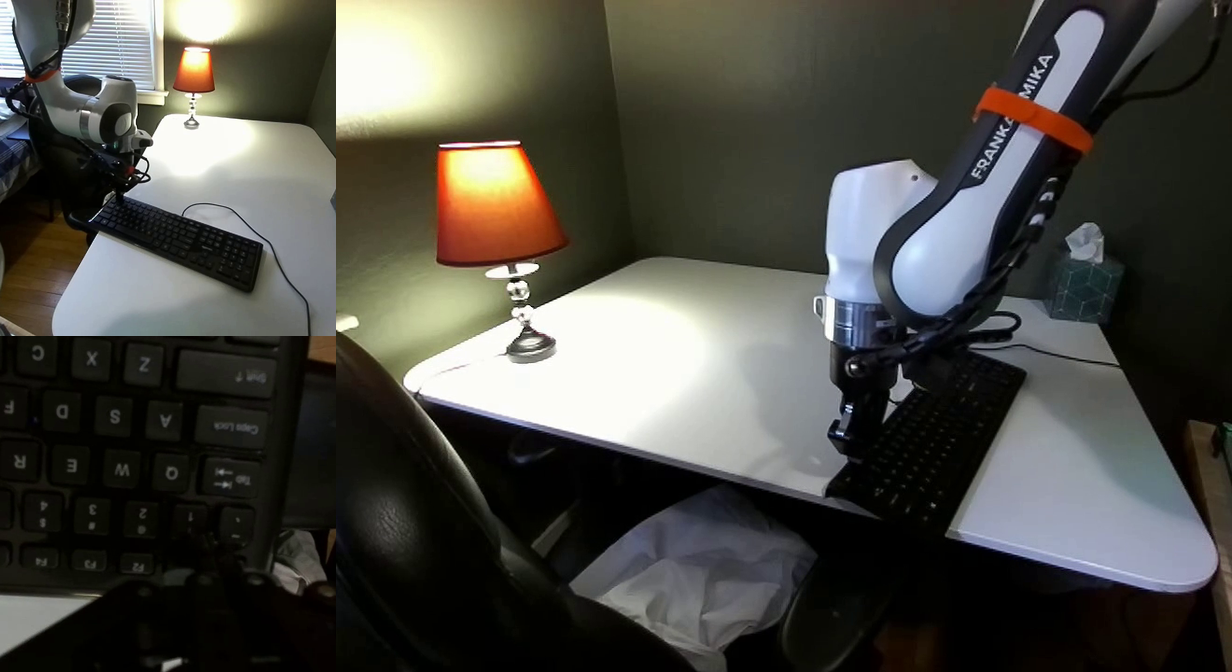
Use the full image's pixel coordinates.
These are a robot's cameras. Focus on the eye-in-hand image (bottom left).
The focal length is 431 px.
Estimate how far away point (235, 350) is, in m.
0.157
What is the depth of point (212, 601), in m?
0.116
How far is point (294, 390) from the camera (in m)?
0.163
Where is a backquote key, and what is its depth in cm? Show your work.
Position in the image: (236, 525)
Edges: (234, 542), (238, 508)
Span in the image = sqrt((238 - 234)**2 + (542 - 508)**2) = 34 px
Real span ~ 1.4 cm
Distance = focal length * real span / span in the image = 431 * 1.4 / 34 = 17.7 cm
